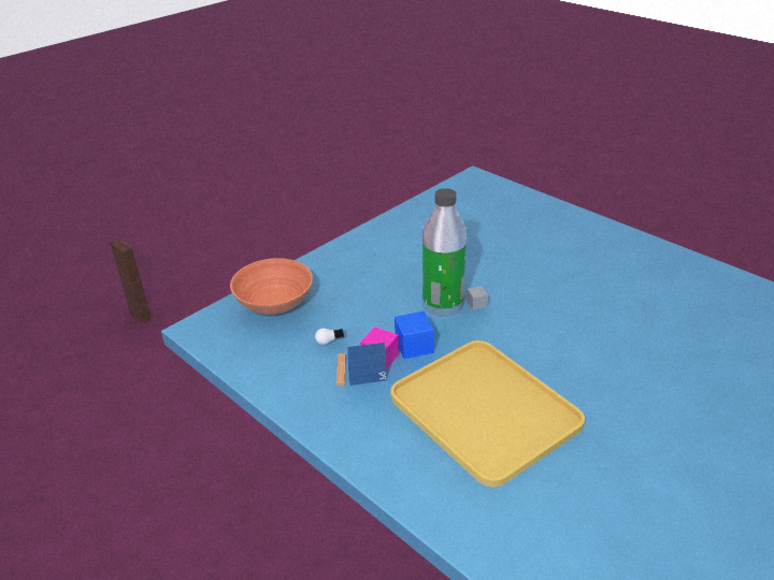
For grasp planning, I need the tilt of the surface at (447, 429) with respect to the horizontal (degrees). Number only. 0
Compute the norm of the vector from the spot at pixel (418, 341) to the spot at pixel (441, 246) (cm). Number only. 13.7
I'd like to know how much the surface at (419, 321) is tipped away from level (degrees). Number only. 0
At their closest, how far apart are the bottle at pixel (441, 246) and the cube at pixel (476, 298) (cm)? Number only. 0.6
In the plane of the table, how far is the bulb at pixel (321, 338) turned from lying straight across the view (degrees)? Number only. 14
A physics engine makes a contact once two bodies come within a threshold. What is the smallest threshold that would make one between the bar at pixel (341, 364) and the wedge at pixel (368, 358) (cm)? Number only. 0.6
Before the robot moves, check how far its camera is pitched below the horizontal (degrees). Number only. 36
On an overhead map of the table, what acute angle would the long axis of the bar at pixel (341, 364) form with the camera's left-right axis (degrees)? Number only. 88
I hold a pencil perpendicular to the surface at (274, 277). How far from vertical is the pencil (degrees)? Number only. 49
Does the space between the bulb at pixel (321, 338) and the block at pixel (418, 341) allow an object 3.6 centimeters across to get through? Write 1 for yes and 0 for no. 1
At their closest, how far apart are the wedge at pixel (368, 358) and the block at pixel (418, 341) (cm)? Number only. 3.9
